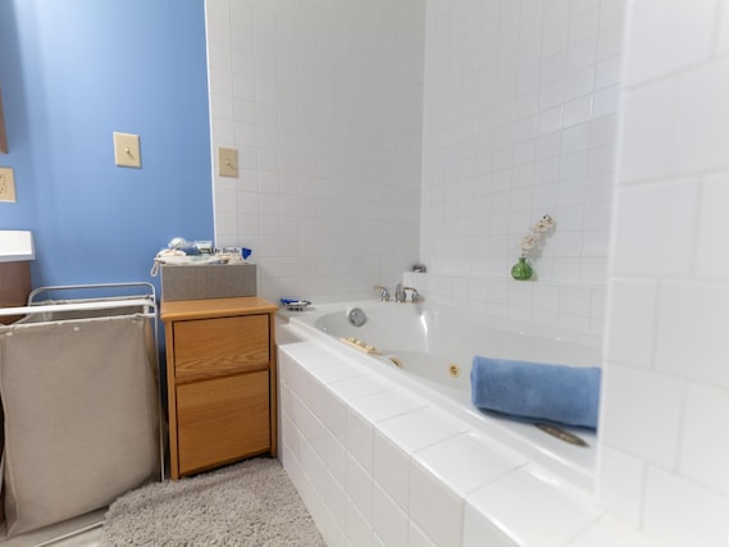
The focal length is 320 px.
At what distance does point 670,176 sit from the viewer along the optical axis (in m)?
0.35

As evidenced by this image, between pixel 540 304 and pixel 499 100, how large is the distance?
0.99 metres

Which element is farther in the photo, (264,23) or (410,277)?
(410,277)

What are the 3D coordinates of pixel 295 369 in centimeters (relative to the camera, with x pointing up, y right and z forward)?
(-30, -22, 100)

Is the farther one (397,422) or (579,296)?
(579,296)

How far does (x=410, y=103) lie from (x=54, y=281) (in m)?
1.96

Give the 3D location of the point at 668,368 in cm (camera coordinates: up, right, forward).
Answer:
(-10, 32, 36)

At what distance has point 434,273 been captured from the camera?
194cm

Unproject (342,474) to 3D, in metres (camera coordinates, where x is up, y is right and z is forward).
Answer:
(-0.47, -0.05, 0.75)

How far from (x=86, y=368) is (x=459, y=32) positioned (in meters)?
2.24

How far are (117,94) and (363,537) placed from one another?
5.48 ft

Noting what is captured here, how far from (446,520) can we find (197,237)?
1.38 metres

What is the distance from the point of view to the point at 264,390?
114 cm

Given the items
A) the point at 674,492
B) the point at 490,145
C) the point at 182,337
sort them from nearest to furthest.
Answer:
the point at 674,492 → the point at 182,337 → the point at 490,145

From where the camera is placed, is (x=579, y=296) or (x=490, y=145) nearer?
(x=579, y=296)

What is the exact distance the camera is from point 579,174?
1.33 m

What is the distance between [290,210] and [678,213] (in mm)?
1479

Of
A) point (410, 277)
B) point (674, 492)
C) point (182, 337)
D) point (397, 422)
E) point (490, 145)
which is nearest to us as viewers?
point (674, 492)

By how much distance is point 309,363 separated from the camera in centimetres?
96

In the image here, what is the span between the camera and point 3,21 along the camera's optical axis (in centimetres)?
104

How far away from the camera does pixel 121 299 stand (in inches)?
49.5

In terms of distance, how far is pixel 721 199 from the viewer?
0.32 m

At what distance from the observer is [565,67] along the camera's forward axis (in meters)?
1.36
